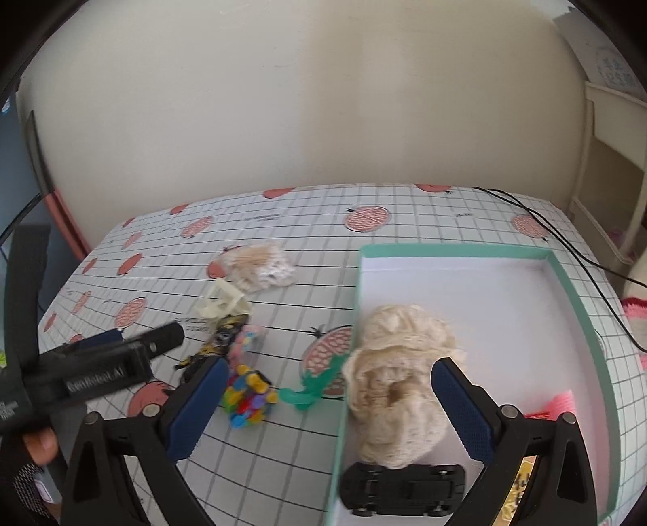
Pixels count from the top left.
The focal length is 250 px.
1. Where along the depth axis is the spot at (394, 224), counting from the camera?
319 mm.
2. Tell which is farther away: the spot at (289, 411) or the spot at (116, 257).
The spot at (116, 257).
3. For the log: distance between the spot at (317, 136) and the spot at (399, 237)?
286 mm.
4. The spot at (317, 136) vs the spot at (191, 291): is the first one farther from the camera?
Yes.
